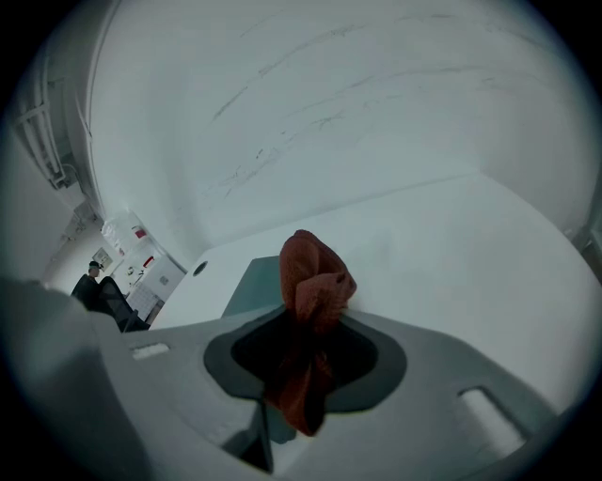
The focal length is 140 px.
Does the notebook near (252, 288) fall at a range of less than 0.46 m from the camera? yep
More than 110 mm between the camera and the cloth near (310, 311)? nope
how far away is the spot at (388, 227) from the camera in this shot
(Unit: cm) The camera is 19.7 cm from the spot at (388, 227).
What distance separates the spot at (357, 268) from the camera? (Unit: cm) Close to 17.3 cm.
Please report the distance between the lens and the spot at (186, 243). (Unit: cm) The spot at (186, 243) sits about 65.6 cm away.
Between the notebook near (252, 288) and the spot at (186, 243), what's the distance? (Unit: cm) approx 70.5 cm
